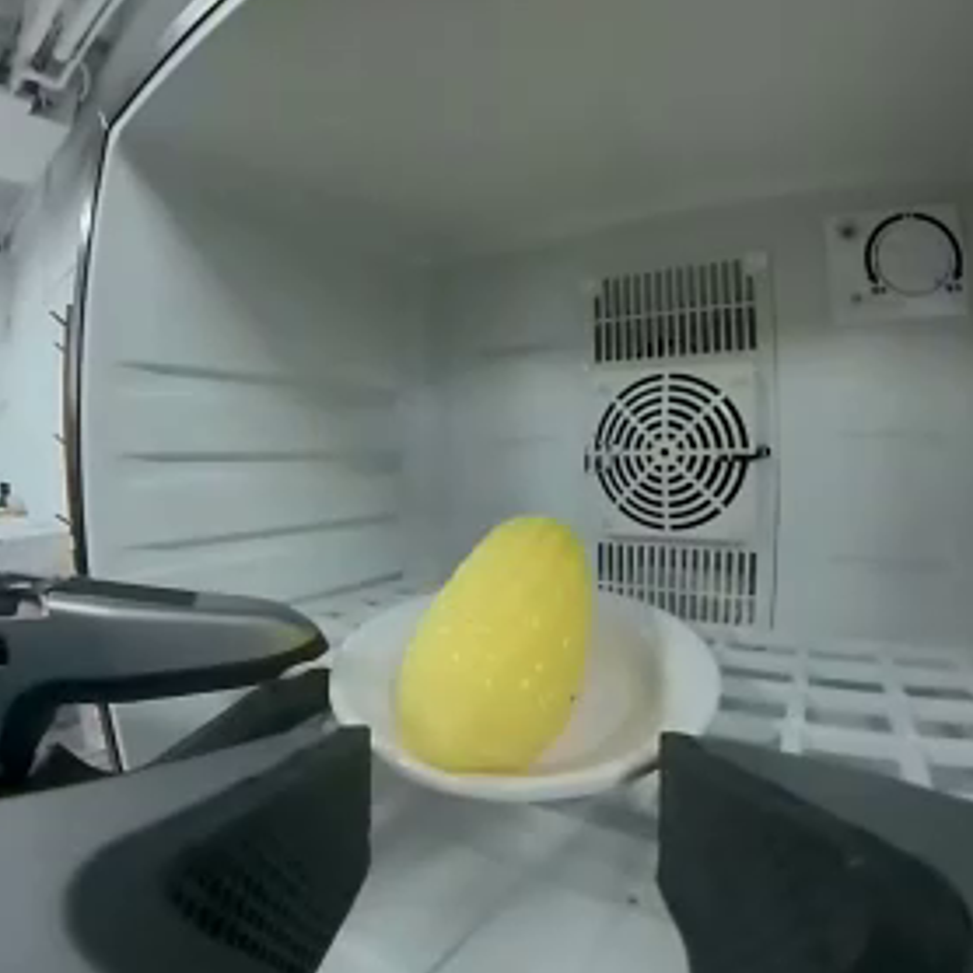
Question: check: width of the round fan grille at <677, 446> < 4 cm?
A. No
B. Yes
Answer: A

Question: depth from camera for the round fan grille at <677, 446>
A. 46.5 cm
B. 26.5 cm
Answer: B

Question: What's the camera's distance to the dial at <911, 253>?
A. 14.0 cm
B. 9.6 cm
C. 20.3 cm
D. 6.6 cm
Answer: C

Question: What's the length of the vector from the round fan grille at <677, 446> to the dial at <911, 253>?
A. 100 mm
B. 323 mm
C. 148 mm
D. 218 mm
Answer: C

